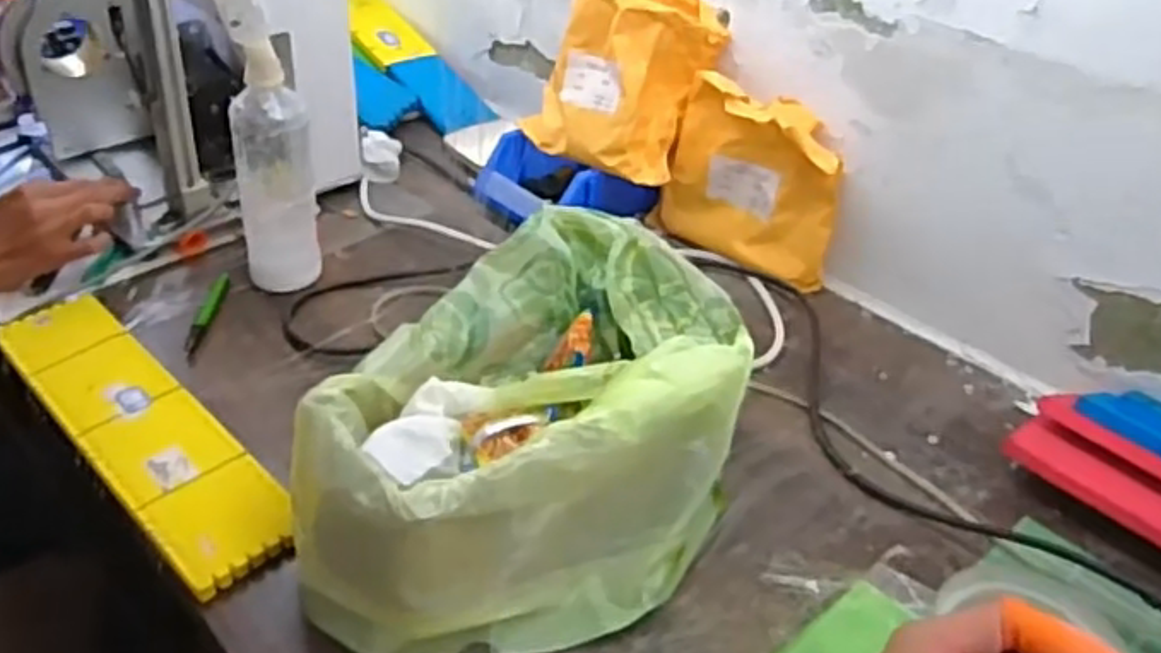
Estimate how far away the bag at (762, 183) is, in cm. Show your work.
Endpoints: (672, 148), (839, 215)
Actual size ≈ 16.7 cm
Apparent size = √((839 - 672)² + (215 - 148)²) = 180 px
Focal length ≈ 990 px
Distance from the camera = focal length · actual size / apparent size = 990 · 16.7 / 180 = 91.8 cm
